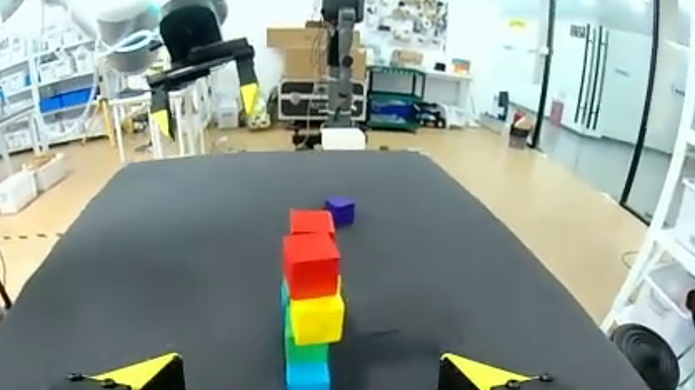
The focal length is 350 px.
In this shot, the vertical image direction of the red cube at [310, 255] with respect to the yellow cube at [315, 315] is up.
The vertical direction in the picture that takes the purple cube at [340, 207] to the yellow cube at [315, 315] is down.
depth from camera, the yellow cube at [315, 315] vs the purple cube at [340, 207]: closer
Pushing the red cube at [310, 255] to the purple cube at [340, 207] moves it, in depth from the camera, farther
